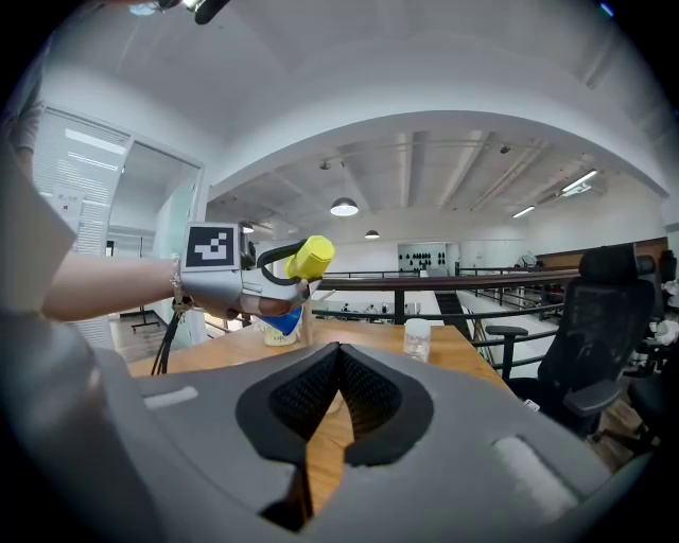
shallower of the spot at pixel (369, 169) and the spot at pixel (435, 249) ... the spot at pixel (369, 169)
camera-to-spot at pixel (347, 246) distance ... 23.8 ft
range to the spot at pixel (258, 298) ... 0.5 ft
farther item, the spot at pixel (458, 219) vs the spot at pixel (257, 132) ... the spot at pixel (458, 219)
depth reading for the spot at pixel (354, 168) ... 12.1 ft
